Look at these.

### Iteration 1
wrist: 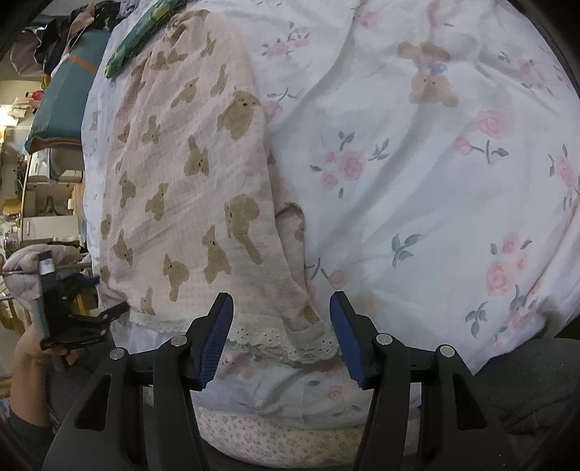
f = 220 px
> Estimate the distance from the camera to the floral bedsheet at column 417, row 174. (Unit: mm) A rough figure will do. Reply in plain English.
Around 109 mm.

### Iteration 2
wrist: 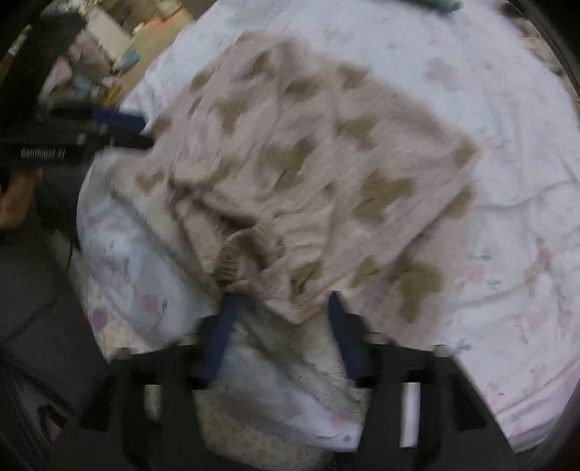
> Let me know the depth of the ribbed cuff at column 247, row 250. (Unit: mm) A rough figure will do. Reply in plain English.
The depth is 134 mm.
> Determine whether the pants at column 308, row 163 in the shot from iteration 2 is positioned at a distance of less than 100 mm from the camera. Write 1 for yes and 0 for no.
0
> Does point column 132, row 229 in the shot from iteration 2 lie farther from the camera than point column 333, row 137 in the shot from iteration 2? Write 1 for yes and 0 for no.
1
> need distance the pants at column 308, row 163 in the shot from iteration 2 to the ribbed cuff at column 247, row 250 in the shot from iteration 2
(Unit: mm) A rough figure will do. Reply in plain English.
I get 81 mm.
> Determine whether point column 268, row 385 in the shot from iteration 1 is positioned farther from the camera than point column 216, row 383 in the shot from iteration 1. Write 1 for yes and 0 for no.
0
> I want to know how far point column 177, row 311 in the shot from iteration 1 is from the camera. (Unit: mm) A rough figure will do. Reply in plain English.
I'd say 198 mm.
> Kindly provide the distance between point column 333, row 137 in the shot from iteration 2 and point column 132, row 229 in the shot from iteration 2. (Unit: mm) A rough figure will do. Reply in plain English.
About 208 mm, straight-line.
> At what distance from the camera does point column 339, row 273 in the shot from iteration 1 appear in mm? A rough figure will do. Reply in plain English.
137 mm, roughly.
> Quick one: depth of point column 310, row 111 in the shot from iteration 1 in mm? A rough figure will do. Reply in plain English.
141 mm from the camera.
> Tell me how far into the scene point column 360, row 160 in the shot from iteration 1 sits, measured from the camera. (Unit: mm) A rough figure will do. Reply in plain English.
Around 127 mm.
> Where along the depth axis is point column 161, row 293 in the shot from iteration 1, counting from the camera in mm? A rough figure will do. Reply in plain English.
Maybe 212 mm.
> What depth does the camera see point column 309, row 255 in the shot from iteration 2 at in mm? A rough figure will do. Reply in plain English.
Looks like 145 mm.
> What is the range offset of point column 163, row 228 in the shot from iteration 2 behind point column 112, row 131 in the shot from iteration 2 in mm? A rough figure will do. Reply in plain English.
Just about 78 mm.
